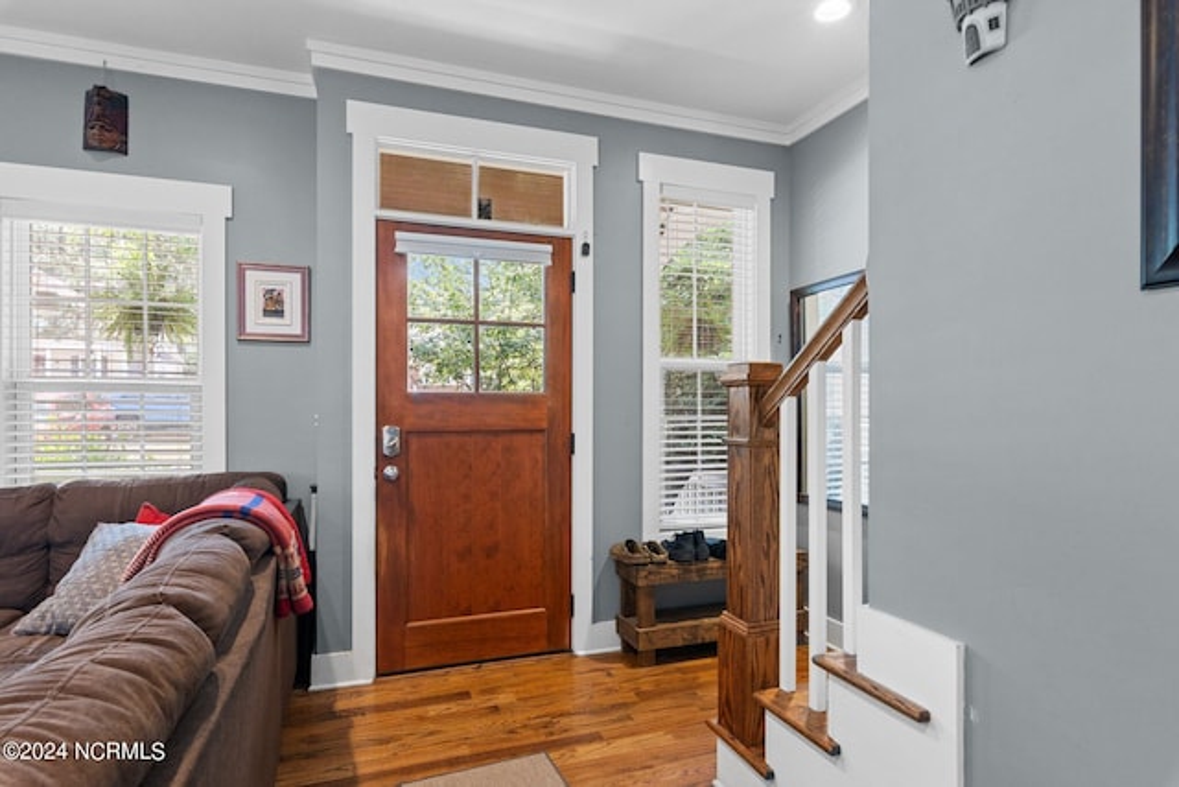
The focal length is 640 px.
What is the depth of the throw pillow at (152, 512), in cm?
241.6
